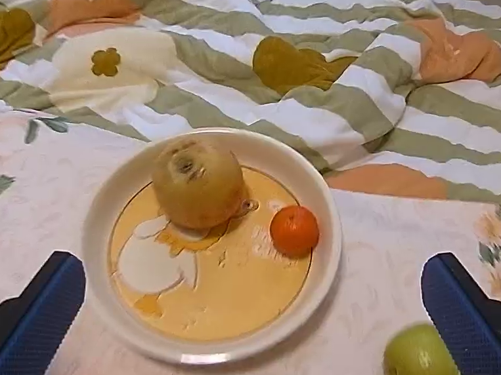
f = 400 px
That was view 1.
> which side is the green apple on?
Right.
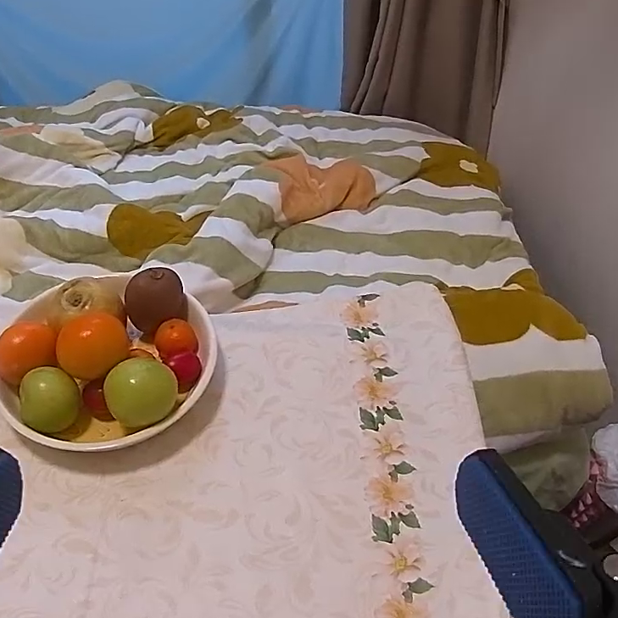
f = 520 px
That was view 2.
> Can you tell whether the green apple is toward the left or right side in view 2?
Left.
